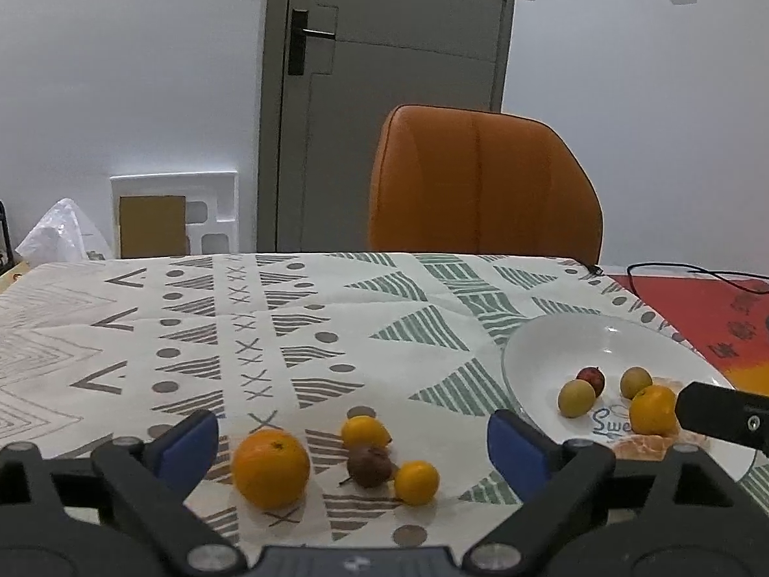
- How far away from the viewer does the large orange at (270, 461) sit?
- 22.9 cm
- Seen from the camera, which is farther off, the white plate or the brown fruit at (368, 464)?
- The white plate
- From the small yellow fruit at (415, 479), how far is the white plate at (552, 347)?
- 17.9 cm
- Tell me if the small yellow fruit at (415, 479) is wider than 5 cm.
- No
- What width must the gripper clear to close on the brown fruit at (368, 464)?
- 2.5 cm
- So how far away from us is the small yellow fruit at (415, 479) in this picture?
- 24.2 cm
